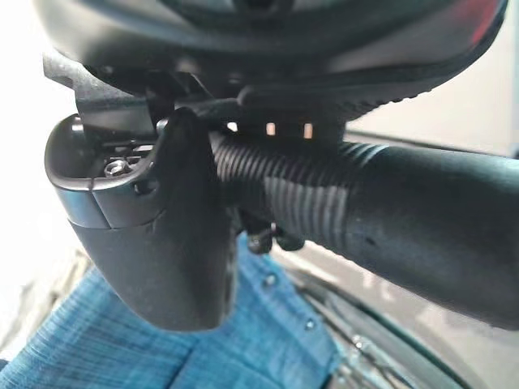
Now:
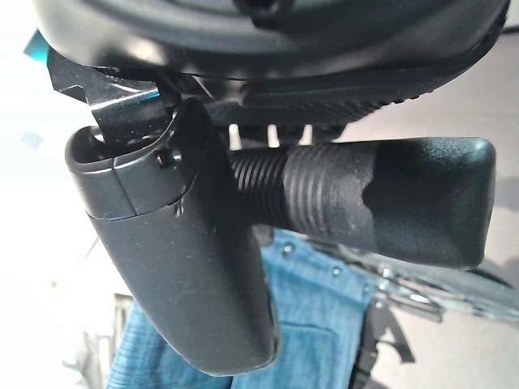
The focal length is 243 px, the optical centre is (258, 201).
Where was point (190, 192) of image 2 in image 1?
moved
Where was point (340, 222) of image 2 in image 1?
moved
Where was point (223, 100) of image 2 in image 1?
on the gripper
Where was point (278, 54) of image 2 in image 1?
on the gripper
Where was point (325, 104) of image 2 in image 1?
on the gripper
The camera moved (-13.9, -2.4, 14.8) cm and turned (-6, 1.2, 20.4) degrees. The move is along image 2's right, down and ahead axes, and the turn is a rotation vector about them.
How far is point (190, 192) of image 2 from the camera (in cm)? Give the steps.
In image 1: it moved, so can't triangulate
Estimated depth ≈ 6.1 cm
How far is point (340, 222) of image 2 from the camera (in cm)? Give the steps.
In image 1: it moved, so can't triangulate
Estimated depth ≈ 6.4 cm
